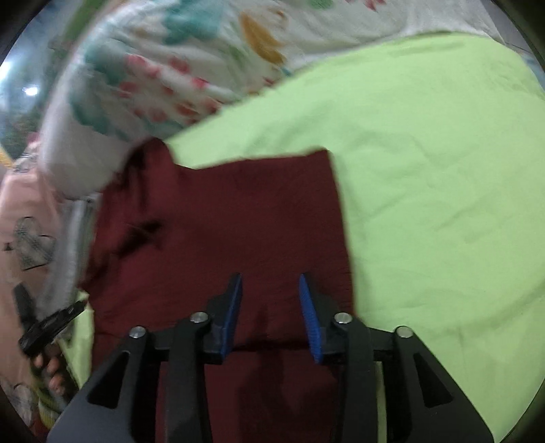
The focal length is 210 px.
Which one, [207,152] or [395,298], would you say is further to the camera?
[207,152]

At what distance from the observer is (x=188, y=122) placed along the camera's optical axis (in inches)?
15.09

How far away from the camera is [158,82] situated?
28.8cm

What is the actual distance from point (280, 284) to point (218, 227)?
0.102 metres

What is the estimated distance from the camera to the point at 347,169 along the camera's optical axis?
7.13 inches

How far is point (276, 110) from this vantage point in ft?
0.874

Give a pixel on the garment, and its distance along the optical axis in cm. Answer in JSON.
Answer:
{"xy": [221, 222], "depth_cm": 23.0}

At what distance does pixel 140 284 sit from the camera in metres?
0.265

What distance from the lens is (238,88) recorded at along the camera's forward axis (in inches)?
12.91

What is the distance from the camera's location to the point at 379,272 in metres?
0.131

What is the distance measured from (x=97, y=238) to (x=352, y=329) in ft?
1.908

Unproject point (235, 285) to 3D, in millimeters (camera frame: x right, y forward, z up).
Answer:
(-18, 106, -32)

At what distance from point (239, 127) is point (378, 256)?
10.60 inches

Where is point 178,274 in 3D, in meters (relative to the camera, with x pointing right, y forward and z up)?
(-0.112, 0.236, -0.061)

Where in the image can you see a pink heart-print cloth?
[24, 232]

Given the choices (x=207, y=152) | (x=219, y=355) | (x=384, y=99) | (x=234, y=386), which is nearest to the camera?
(x=219, y=355)

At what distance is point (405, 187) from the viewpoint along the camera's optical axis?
0.472 feet

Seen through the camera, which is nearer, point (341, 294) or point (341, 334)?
point (341, 334)

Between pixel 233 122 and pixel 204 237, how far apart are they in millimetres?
204
